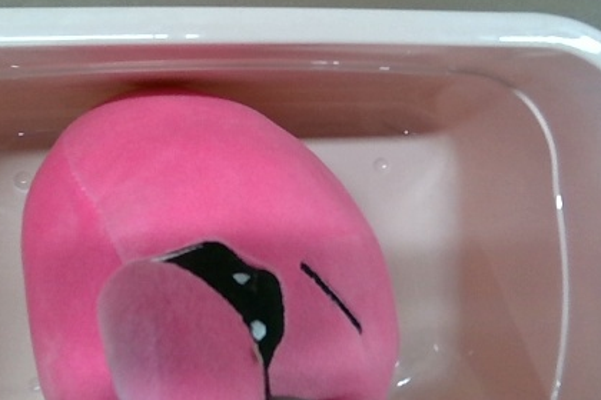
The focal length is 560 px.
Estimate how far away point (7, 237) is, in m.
0.306
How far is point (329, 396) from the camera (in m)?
0.177
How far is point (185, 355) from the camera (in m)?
0.125
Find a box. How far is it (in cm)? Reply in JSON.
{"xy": [501, 147], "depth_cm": 28.3}
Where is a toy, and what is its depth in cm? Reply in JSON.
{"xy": [205, 272], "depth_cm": 15.2}
